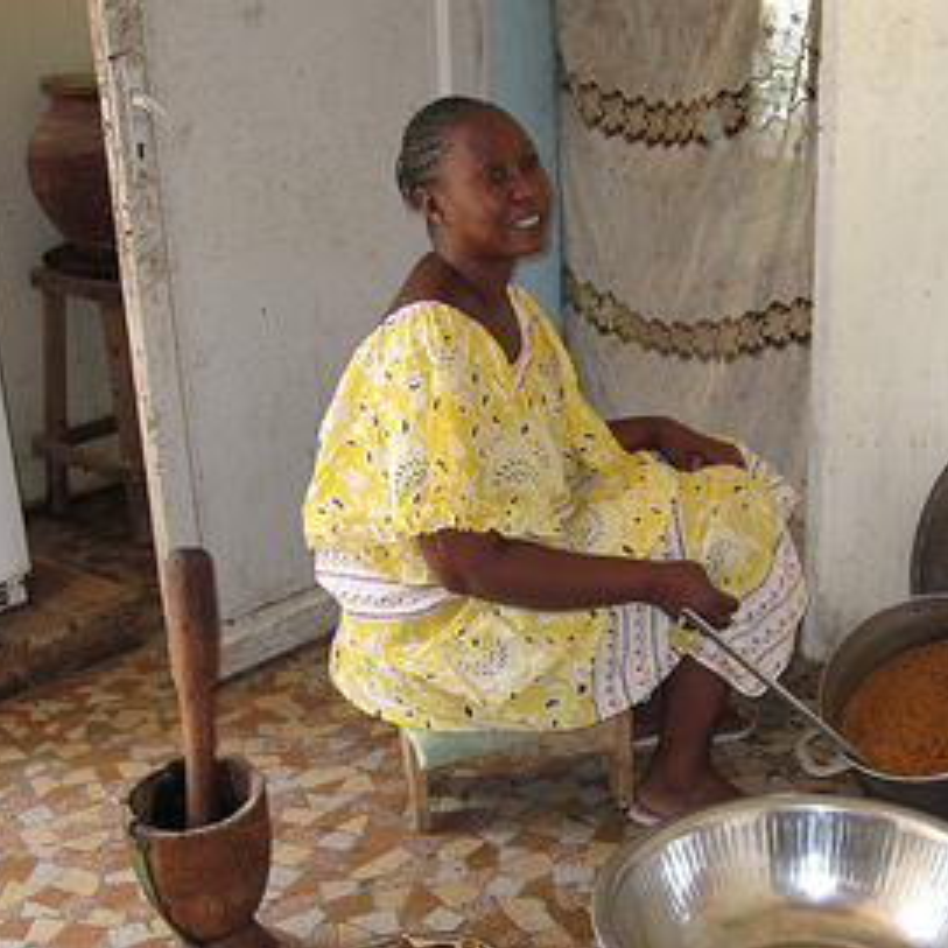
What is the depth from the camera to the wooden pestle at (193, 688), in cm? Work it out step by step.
Opposite edges: (187, 547), (207, 825)
Physical size across the line of sight ~ 38.7 cm
Size in the image = sqrt((207 - 187)**2 + (825 - 547)**2) = 279 px
Focal length ~ 1630 px
Depth = focal length * physical size / size in the image = 1630 * 38.7 / 279 = 226.1 cm
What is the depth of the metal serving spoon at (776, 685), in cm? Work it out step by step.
Opposite edges: (682, 611), (878, 776)
Physical size across the line of sight ~ 41.2 cm
Size in the image = sqrt((878 - 682)**2 + (776 - 611)**2) = 256 px
Depth = focal length * physical size / size in the image = 1630 * 41.2 / 256 = 262.3 cm
